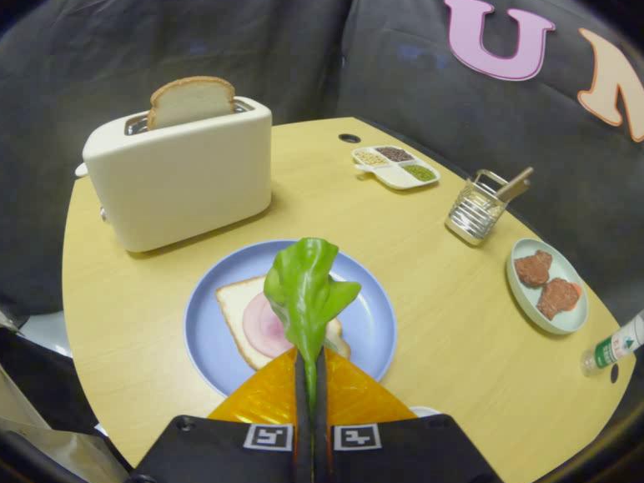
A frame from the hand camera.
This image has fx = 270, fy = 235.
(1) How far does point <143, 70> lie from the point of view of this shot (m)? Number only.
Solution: 0.47
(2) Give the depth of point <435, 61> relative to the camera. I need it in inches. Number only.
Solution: 20
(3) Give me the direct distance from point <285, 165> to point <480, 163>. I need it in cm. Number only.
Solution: 48
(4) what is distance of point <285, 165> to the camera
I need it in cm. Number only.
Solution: 51
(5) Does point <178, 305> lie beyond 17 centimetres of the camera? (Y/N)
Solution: Y
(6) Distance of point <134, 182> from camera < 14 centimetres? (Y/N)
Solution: N
